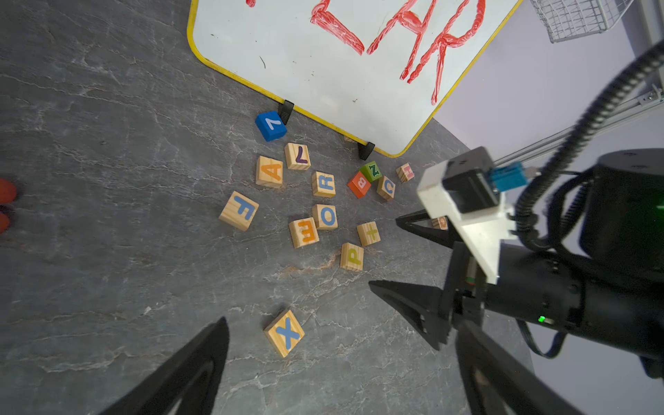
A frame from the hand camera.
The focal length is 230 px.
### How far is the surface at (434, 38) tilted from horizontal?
approximately 61 deg

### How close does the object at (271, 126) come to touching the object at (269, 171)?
approximately 3.2 cm

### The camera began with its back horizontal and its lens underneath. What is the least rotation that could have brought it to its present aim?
approximately 40 deg

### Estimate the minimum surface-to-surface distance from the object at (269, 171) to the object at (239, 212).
approximately 2.7 cm

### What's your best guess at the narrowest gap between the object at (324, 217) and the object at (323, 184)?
approximately 1.7 cm

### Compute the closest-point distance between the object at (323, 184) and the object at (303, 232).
approximately 4.0 cm

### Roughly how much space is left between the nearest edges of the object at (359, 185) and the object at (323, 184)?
approximately 4.0 cm

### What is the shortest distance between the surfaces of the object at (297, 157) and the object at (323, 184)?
approximately 1.2 cm

